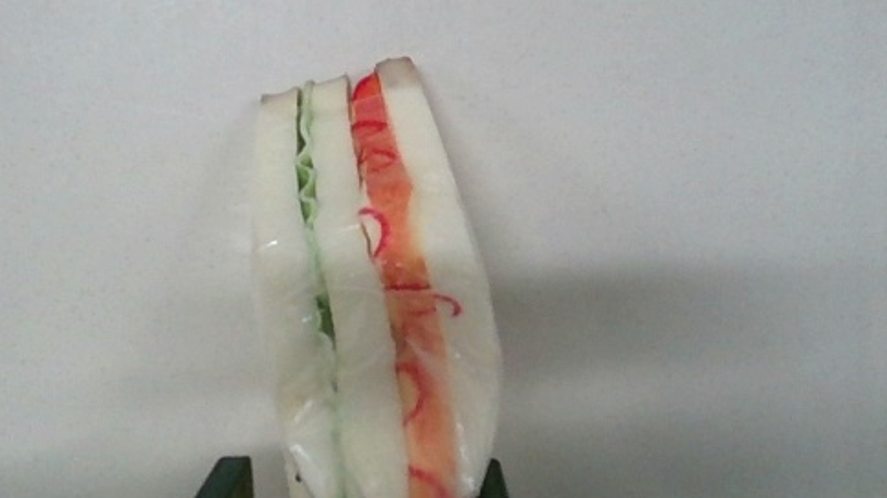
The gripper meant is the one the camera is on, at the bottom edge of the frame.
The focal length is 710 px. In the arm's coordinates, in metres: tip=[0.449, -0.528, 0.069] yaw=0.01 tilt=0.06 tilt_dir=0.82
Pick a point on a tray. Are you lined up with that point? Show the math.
Tray: pixel (686, 39)
Where the gripper would land: (362, 491)
Error right in the image ≈ 0.099 m
Error up in the image ≈ 0.113 m
Image right, in the arm's axes = (cos(yaw), sin(yaw)) = (cos(0.01), sin(0.01)) = (1.000, 0.010)
Image up, in the arm's axes = (-sin(yaw), cos(yaw)) = (-0.010, 1.000)
Move = error right * image right + error up * image up = 0.099 * (1.000, 0.010) + 0.113 * (-0.010, 1.000) = (0.098, 0.114) m
Target = tip + move = (0.449, -0.528) + (0.098, 0.114) = (0.547, -0.414) m
Distance to move = sqrt(0.098^2 + 0.114^2) = 0.150 m
Lined up (within 0.02 m)? 0.150 >= 0.02, so no
